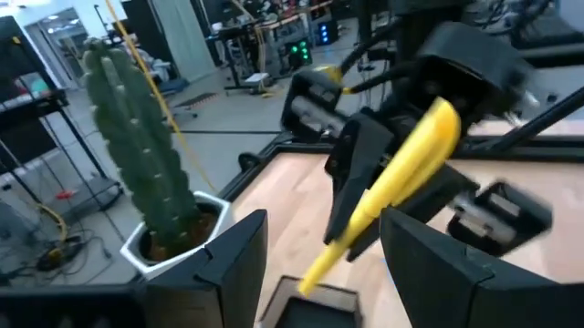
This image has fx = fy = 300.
Is the fingertip distance to the pen @ (392, 182) shorter than 2.7 centimetres?

no

